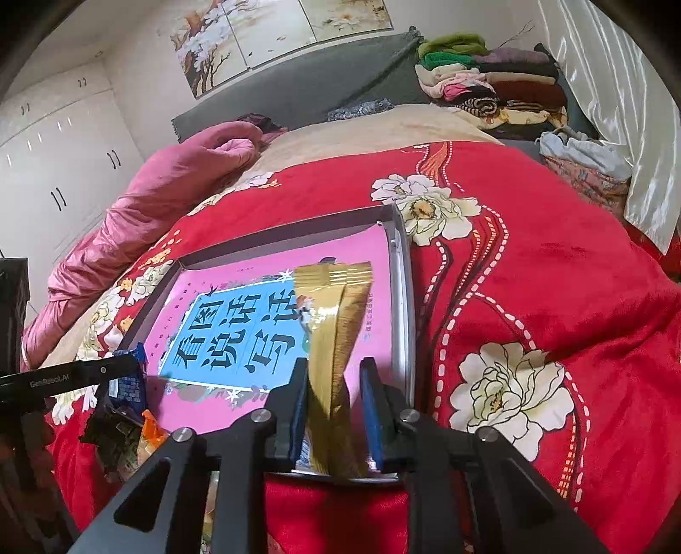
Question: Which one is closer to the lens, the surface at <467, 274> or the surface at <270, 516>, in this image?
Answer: the surface at <270, 516>

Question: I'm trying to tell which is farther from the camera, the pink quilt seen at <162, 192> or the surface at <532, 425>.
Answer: the pink quilt seen at <162, 192>

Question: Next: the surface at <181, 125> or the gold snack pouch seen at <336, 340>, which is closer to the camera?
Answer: the gold snack pouch seen at <336, 340>

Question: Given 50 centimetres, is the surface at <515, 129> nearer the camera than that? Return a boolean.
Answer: false

